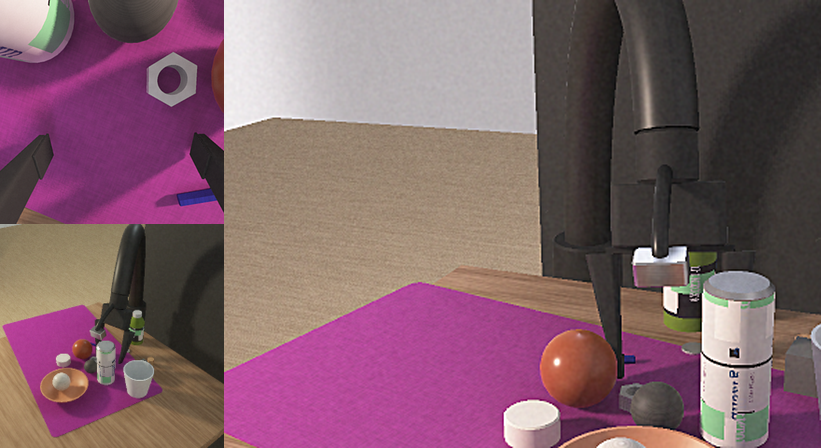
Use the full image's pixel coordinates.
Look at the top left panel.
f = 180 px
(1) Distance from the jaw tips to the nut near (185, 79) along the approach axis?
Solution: 0.8 centimetres.
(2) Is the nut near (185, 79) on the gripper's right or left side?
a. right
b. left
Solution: a.
